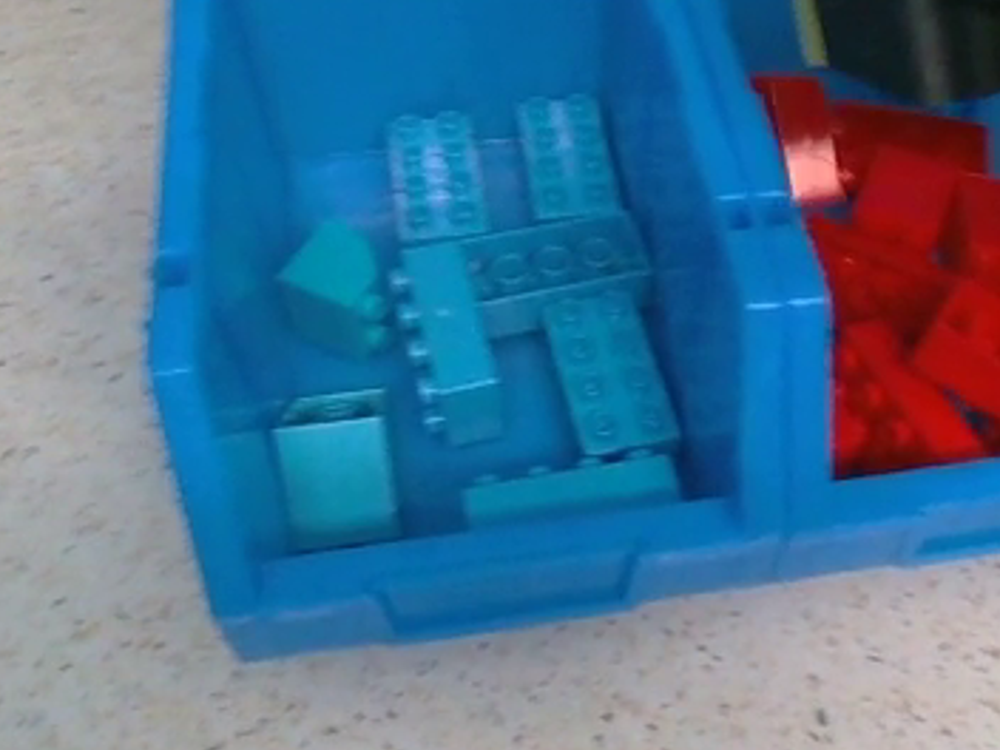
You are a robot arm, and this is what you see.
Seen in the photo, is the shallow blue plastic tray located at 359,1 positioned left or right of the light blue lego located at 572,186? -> Left.
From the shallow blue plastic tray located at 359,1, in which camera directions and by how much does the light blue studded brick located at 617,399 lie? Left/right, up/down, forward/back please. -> Right by 3.6 inches, down by 5.6 inches, back by 0.9 inches.
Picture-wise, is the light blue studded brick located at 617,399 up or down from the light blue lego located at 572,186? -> Down.
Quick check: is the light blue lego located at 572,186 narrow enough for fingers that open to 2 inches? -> Yes.
